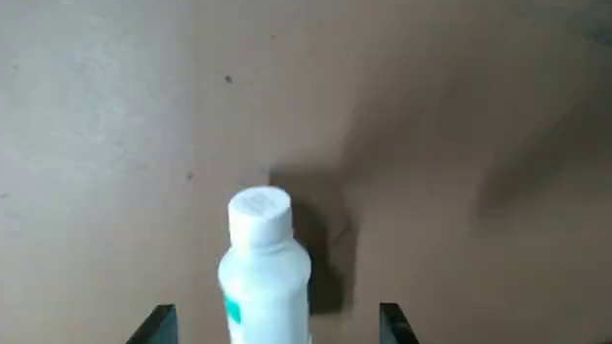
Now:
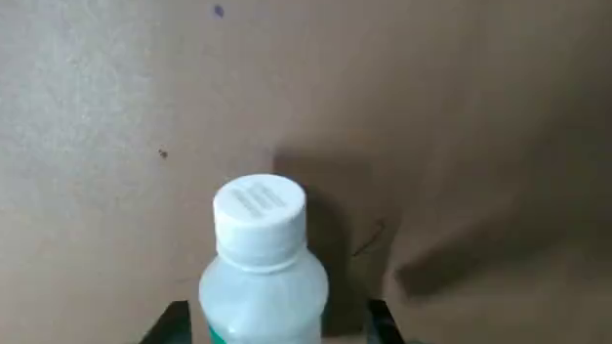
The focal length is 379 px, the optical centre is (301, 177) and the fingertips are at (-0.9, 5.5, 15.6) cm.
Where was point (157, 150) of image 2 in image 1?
[185, 173]
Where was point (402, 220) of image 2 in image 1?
[364, 217]
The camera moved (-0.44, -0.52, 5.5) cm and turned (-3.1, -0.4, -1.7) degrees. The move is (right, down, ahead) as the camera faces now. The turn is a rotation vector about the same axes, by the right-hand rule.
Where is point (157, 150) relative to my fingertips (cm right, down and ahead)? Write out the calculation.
Same point in image 1: (185, 173)
Lens distortion: small
Without the rotation = (185, 173) rotated by (3.1, 0.4, 1.7) degrees = (188, 149)
Shift in x = 188 - 157 = 31 px
Pixels from centre = 188 - 301 = -113 px
Depth = (focal length * move right - pixels from centre * move ahead) / shift = (379 * (-0.44) - (-113) * 5.5) / 31 = (-166.76 - (-621.5)) / 31 = 454.74 / 31 = 14.7 cm
Right of the camera = (x - centre x) * depth / focal length = (157 - 301) * 14.7 / 379 = -5.6 cm
Down from the camera = (y - centre y) * depth / focal length = (150 - 177) * 14.7 / 379 = -1.0 cm
Offset = (right, down, depth) - fingertips = (-5.6, -1.0, 14.7) - (-0.9, 5.5, 15.6) = (-4.7, -6.5, -0.9) cm
Between the fingers? no
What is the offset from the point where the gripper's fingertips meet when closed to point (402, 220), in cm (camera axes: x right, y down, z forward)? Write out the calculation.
Same point in image 1: (364, 217)
Lens distortion: small
Without the rotation = (364, 217) rotated by (3.1, 0.4, 1.7) degrees = (366, 198)
Shift in x = 366 - 402 = -36 px
Pixels from centre = 366 - 301 = 65 px
Depth = (focal length * move right - pixels from centre * move ahead) / shift = (379 * (-0.44) - 65 * 5.5) / (-36) = (-166.76 - 357.5) / (-36) = -524.26 / (-36) = 14.6 cm
Right of the camera = (x - centre x) * depth / focal length = (402 - 301) * 14.6 / 379 = 3.9 cm
Down from the camera = (y - centre y) * depth / focal length = (220 - 177) * 14.6 / 379 = 1.7 cm
Offset = (right, down, depth) - fingertips = (3.9, 1.7, 14.6) - (-0.9, 5.5, 15.6) = (4.8, -3.8, -1.0) cm
Between the fingers? no
